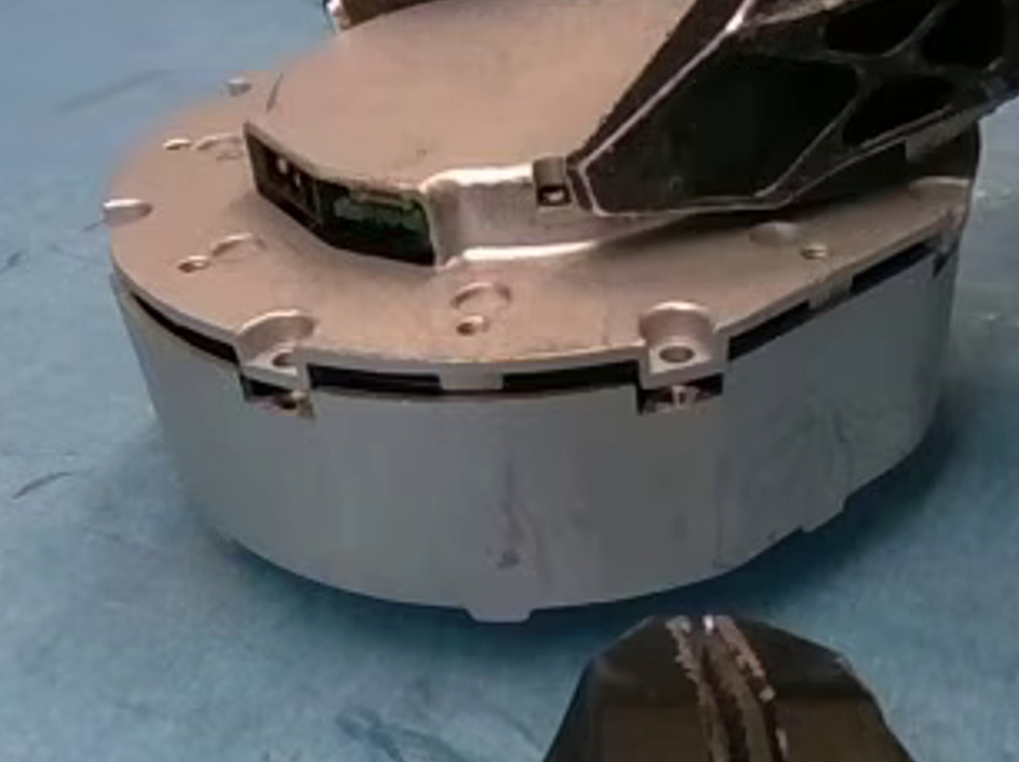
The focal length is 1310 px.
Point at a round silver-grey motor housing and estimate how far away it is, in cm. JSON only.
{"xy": [444, 384], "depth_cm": 11.4}
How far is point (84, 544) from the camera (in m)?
0.153
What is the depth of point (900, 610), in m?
0.139
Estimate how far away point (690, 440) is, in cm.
11.9
